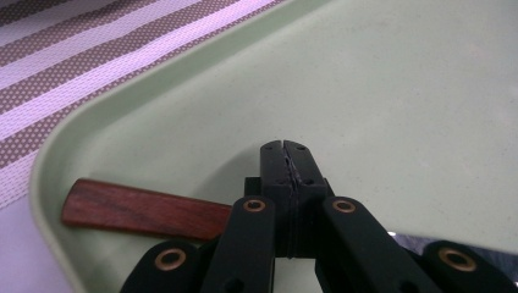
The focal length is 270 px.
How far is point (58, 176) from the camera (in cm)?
9.5
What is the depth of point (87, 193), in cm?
9.4
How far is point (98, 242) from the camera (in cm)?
9.2
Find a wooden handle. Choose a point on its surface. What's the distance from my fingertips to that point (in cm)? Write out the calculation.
Where the fingertips would meet: pixel (283, 161), depth ≈ 11.2 cm
Wooden handle: pixel (147, 211), depth ≈ 9.7 cm
Ahead = object depth - fingertip depth = 9.7 - 11.2 = -1.5 cm
Right of the fingertips ≈ -5.1 cm
Down from the fingertips ≈ 1.7 cm
Distance = √(ahead² + right² + down²) = √((-1.5)² + (-5.1)² + 1.7²) = 5.6 cm
